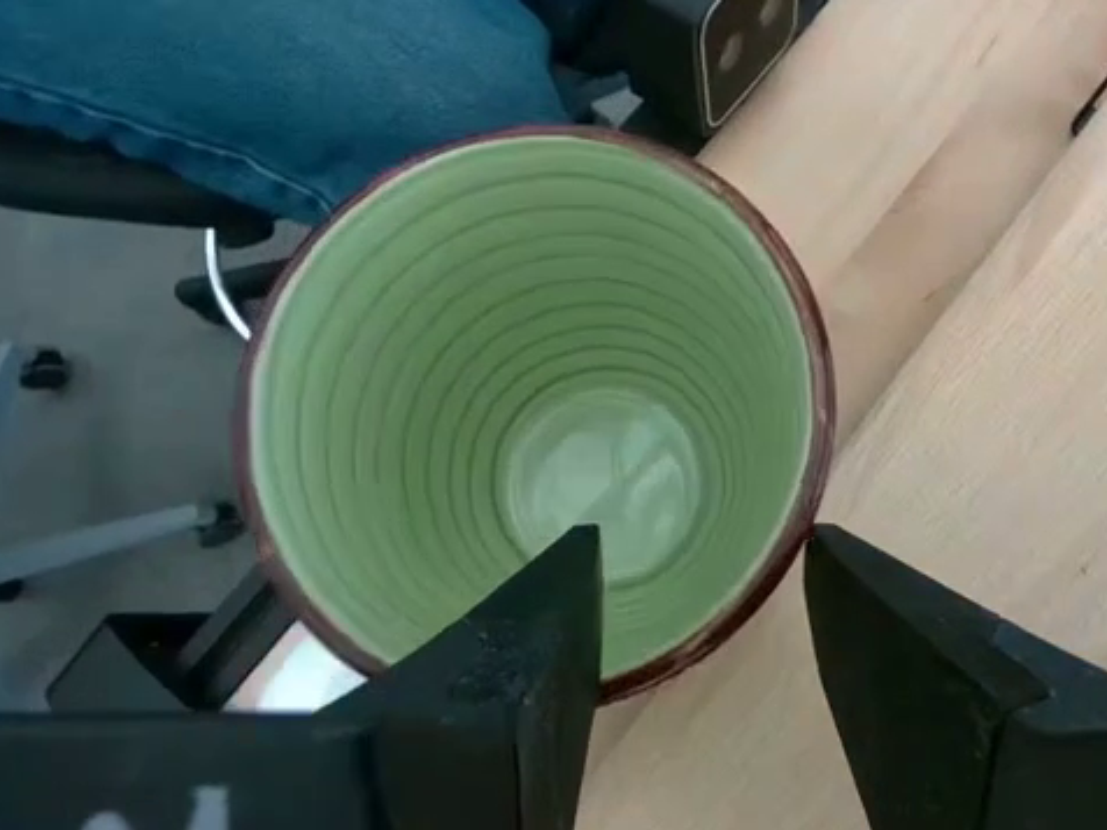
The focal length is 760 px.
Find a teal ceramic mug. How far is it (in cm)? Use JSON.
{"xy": [536, 361], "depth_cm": 15.1}
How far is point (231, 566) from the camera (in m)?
1.003
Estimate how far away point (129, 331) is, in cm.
111.1
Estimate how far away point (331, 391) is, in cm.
11.9
